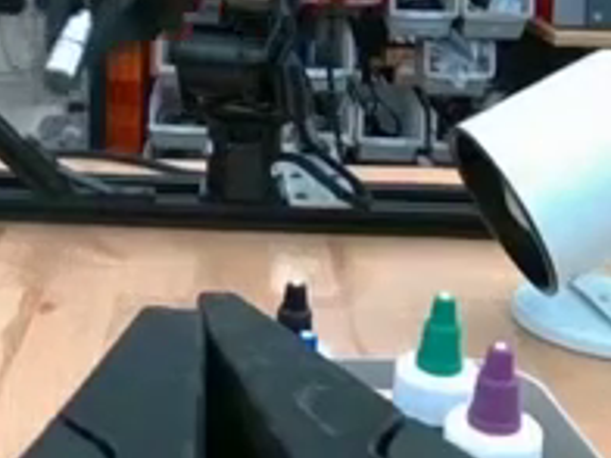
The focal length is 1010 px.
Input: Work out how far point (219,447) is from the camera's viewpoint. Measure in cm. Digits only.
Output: 9.0
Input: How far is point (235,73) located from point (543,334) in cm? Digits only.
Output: 27.0
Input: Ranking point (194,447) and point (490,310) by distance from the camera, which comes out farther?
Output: point (490,310)
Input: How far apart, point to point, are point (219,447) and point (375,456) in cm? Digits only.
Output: 2.2
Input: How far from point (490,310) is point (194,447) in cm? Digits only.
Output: 59.4
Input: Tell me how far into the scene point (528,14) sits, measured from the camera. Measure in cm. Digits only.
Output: 230.0
